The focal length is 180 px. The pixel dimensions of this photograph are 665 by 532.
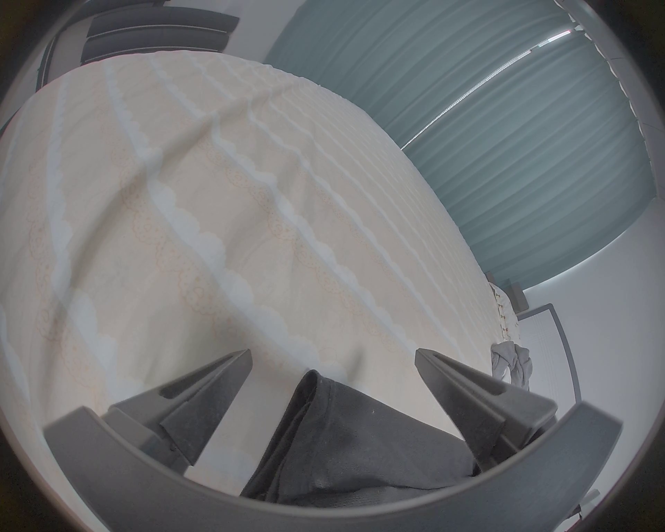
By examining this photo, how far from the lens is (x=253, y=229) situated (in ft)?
0.397

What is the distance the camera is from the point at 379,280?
192mm

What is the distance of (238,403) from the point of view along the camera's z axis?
74mm

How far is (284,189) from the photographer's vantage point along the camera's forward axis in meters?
0.156

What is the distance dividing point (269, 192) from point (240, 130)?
100 mm

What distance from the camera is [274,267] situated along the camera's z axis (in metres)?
0.122

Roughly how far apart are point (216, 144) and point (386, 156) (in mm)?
534

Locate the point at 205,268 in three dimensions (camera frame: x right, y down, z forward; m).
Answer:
(-0.071, 0.001, 0.089)

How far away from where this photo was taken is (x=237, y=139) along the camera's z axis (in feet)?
0.481

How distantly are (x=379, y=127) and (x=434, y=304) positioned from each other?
0.989 metres

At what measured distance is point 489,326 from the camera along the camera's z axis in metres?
0.550

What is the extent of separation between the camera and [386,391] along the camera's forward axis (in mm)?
135

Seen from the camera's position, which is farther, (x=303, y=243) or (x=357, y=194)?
(x=357, y=194)

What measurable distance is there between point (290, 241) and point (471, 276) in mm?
761

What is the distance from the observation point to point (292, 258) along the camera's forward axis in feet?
0.439

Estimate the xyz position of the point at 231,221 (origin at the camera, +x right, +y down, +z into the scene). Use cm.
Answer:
(-6.7, -3.0, 11.1)

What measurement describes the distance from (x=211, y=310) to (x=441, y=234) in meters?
0.593

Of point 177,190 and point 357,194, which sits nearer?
point 177,190

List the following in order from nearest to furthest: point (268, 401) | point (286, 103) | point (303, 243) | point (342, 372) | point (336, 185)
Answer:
point (268, 401) → point (342, 372) → point (303, 243) → point (336, 185) → point (286, 103)

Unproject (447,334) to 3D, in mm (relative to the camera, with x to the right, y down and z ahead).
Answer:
(191, 113, 253)

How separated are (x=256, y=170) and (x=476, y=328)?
58.4cm

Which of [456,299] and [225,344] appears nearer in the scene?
[225,344]

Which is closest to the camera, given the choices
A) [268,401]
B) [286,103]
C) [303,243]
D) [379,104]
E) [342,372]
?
[268,401]
